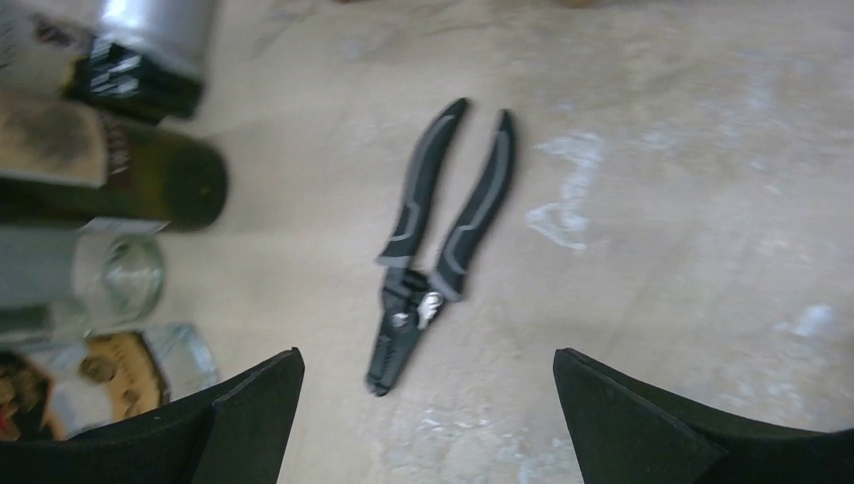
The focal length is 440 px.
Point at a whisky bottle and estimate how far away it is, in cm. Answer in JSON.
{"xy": [102, 171], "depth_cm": 24.0}
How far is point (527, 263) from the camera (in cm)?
23.1
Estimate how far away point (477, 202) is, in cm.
23.1
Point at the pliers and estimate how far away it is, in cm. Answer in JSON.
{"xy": [416, 292], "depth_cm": 24.9}
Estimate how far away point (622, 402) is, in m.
0.095
